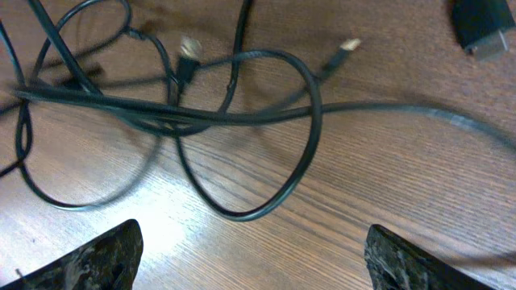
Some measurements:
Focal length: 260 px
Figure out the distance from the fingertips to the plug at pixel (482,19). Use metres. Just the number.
0.158
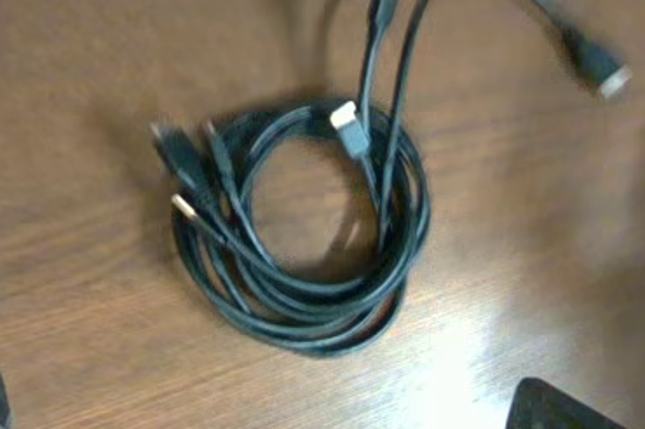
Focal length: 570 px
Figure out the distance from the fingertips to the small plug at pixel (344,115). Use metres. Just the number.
0.216
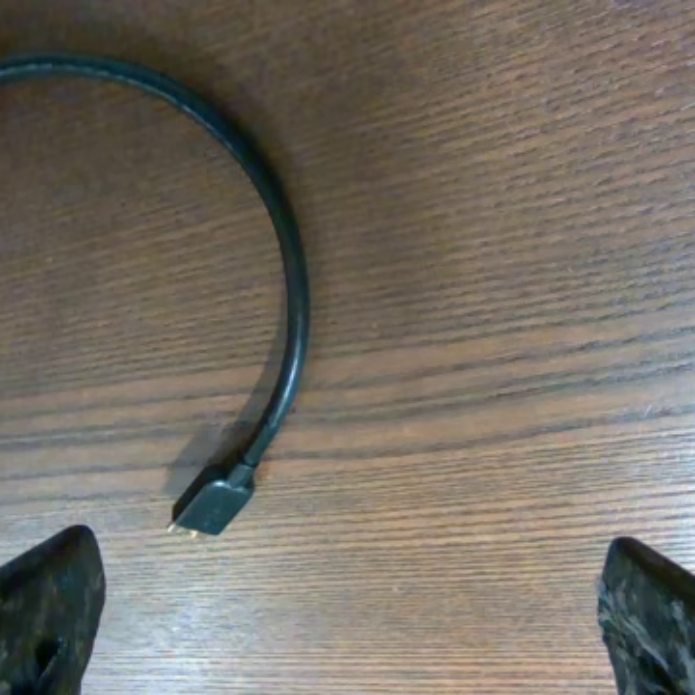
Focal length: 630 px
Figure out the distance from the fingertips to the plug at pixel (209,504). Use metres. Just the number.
0.095
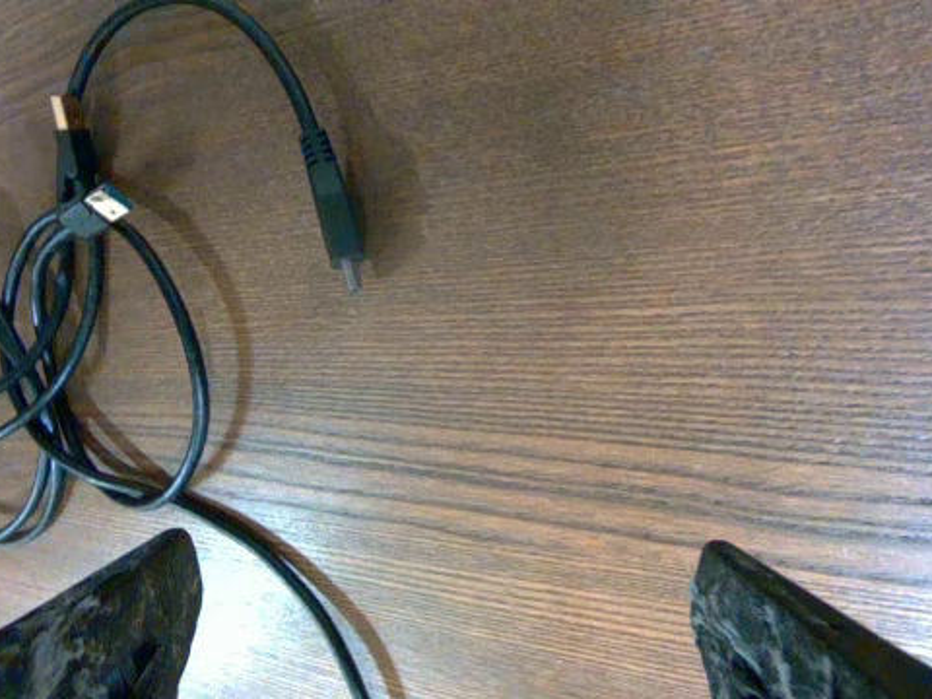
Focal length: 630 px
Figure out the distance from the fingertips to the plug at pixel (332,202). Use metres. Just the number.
0.136
